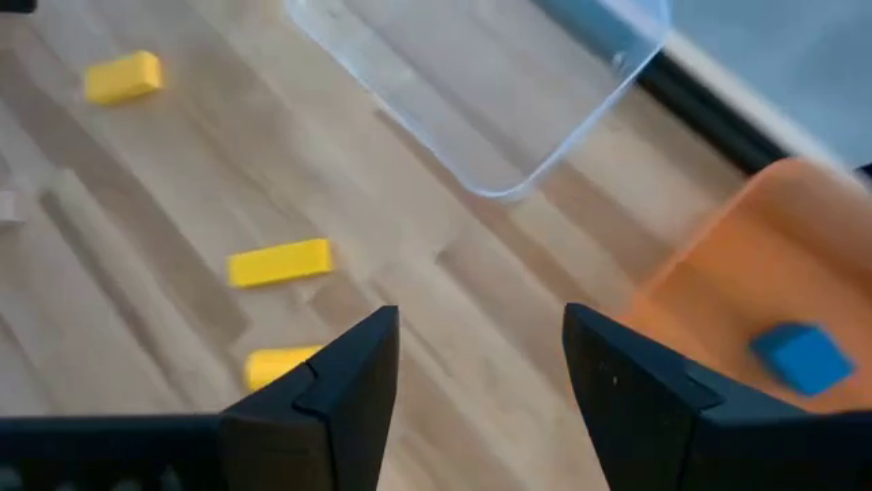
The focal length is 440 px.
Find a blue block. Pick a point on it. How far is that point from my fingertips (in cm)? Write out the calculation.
Where the fingertips would meet: at (486, 322), depth ≈ 10.9 cm
Blue block: at (803, 356), depth ≈ 24.4 cm
Forward = object depth − fingertip depth = 24.4 − 10.9 = 13.5 cm
Right of the fingertips ≈ 19.0 cm
Down from the fingertips ≈ 4.3 cm
Straight-line distance = √(forward² + right² + down²) = √(13.5² + 19.0² + 4.3²) = 23.7 cm
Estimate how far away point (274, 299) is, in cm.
34.0
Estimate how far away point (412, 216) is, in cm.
32.6
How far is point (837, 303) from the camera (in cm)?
26.7
